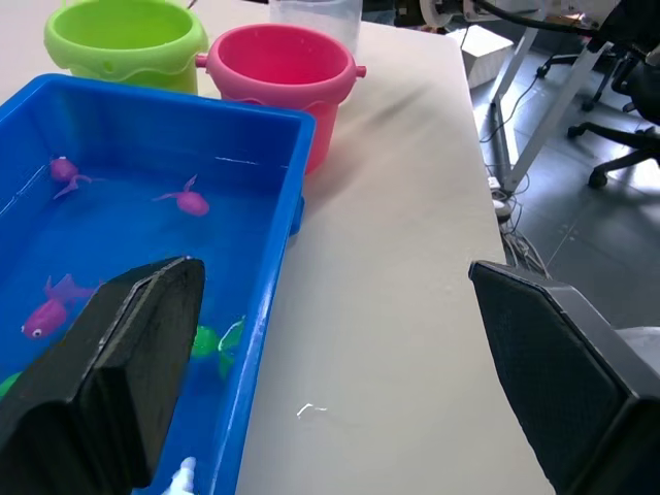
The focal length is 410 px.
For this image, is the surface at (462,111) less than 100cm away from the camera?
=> yep
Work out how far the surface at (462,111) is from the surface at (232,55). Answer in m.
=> 0.280
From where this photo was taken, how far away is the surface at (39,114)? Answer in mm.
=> 267
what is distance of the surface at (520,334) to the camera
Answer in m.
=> 0.076
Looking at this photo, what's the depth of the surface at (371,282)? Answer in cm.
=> 28.8
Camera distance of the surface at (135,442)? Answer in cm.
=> 6.1
